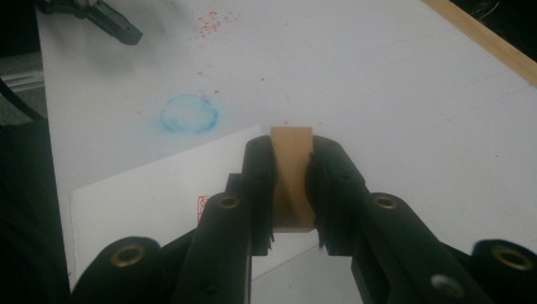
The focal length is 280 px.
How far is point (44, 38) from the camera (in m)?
0.270
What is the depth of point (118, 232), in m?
0.180
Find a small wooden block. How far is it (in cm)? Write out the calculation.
Pixel: (291, 171)
Endpoints: (291, 126), (293, 232)
Apparent span = √((293 - 291)² + (232 - 126)²) = 106 px
Physical span ≈ 3.9 cm
Depth = focal length · physical span / apparent span = 280 · 3.9 / 106 = 10.3 cm
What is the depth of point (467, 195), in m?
0.231
